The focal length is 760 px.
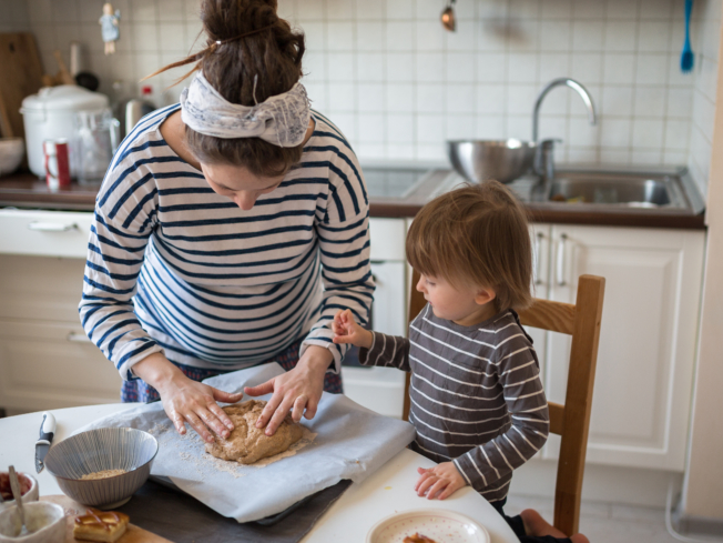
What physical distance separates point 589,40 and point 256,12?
172 centimetres

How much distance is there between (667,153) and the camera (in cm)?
244

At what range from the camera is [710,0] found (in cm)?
198

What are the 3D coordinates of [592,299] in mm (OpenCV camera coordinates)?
(339, 41, 1100)

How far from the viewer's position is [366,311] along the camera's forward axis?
4.27 feet

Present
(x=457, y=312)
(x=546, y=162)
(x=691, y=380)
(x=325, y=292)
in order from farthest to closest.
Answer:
(x=546, y=162)
(x=691, y=380)
(x=325, y=292)
(x=457, y=312)

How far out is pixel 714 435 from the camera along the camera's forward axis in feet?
6.31

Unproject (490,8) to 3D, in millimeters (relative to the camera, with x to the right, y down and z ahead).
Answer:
(420, -854, 2448)

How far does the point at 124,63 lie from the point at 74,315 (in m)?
0.96

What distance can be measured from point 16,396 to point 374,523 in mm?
2042

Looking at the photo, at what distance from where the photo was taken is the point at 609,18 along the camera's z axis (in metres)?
2.36

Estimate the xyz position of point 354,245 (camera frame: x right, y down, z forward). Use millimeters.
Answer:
(-12, -43, 1281)

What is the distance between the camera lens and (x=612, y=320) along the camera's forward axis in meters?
1.99

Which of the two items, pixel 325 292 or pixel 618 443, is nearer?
pixel 325 292

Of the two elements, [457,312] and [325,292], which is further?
[325,292]

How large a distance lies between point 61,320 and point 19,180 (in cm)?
48

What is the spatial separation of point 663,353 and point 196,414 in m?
1.40

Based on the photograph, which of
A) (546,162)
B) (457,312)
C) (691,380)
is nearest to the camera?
(457,312)

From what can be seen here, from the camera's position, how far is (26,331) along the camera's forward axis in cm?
247

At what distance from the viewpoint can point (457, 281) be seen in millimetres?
1066

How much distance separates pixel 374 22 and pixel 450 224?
169cm

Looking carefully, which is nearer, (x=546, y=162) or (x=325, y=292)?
(x=325, y=292)

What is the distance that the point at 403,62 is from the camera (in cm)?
257
